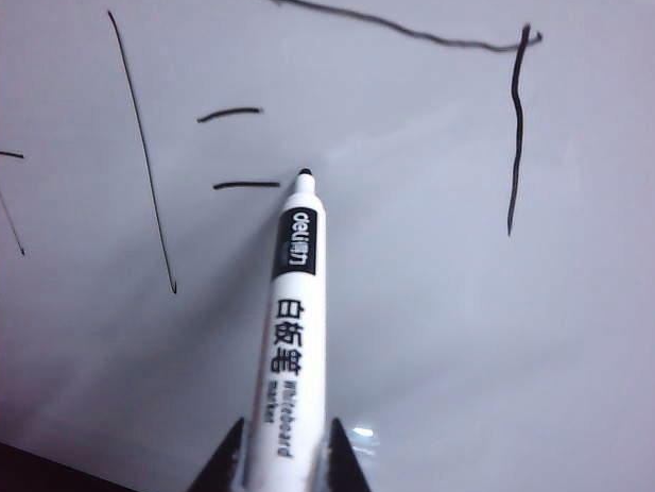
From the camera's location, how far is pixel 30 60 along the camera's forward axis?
19.2 cm

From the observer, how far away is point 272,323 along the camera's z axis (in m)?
0.112

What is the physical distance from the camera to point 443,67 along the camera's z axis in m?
0.141

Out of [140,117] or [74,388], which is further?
[74,388]

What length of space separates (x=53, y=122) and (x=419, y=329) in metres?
0.177

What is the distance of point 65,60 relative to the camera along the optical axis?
0.186m

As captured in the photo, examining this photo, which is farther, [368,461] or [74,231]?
[368,461]

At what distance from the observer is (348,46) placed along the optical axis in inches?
5.80

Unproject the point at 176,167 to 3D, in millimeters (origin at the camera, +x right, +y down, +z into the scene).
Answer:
(-61, -32, 196)

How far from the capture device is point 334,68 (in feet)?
0.500

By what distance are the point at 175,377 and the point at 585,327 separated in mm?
217

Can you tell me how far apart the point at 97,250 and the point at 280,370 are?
0.583 ft

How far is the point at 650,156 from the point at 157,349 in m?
0.246

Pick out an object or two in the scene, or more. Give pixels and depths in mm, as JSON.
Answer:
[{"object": "answer", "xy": [519, 125], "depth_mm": 143}, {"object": "marker pen", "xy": [292, 326], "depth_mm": 110}]

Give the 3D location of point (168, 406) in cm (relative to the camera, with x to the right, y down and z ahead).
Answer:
(-9.9, 10.0, 30.4)

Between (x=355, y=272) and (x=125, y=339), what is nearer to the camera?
(x=355, y=272)

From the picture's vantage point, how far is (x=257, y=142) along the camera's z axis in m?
0.177

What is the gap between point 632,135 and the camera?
134mm
